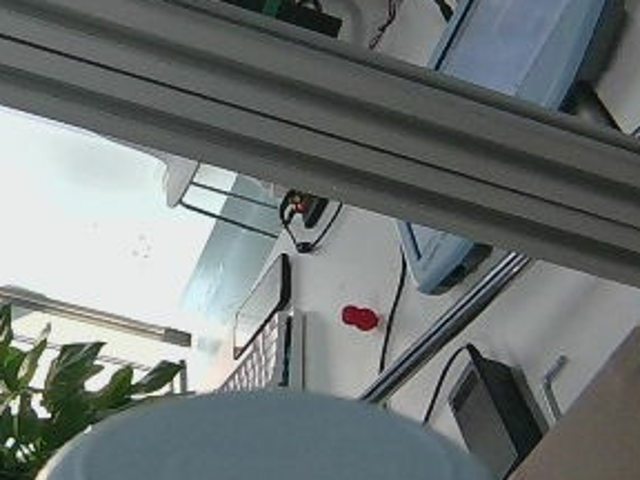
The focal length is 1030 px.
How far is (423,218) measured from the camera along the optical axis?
467 mm

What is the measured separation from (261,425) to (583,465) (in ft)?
1.562

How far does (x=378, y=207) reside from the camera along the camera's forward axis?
1.510 ft

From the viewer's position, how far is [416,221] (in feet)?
1.534

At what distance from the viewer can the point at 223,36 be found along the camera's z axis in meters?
0.401

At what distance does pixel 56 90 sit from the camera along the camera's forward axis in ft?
1.329

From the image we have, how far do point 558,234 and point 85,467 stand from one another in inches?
15.28

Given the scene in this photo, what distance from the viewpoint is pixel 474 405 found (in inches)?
30.67

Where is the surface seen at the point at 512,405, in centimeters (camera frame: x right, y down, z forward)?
(13.3, 11.6, 75.7)

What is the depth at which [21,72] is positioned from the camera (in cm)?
40.0

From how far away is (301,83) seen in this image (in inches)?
16.55

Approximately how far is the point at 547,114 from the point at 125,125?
0.593 ft

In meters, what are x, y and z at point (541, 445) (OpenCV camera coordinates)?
(0.123, 0.116, 0.611)

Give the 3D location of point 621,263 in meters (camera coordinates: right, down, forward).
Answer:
(0.137, 0.010, 0.500)

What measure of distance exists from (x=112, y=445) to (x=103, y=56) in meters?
0.291

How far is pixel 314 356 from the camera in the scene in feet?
3.751

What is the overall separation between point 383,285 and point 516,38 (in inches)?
11.52
